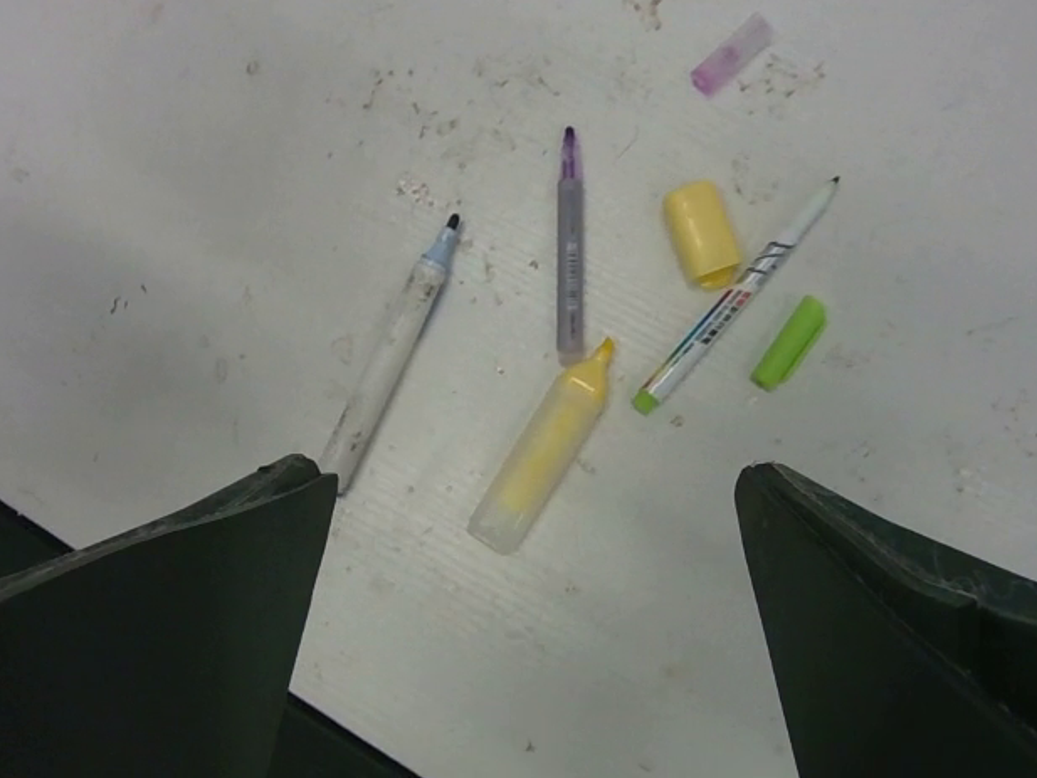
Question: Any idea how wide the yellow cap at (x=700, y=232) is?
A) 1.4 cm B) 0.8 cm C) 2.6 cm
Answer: C) 2.6 cm

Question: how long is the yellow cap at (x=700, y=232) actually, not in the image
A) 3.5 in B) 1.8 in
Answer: B) 1.8 in

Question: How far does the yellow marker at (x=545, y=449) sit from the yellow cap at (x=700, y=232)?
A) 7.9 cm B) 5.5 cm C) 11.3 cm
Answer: C) 11.3 cm

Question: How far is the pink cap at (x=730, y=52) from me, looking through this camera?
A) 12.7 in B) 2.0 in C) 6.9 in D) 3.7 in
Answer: A) 12.7 in

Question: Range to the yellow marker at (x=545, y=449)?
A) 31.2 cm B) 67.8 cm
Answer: A) 31.2 cm

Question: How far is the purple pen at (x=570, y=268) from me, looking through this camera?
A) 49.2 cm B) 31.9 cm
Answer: B) 31.9 cm

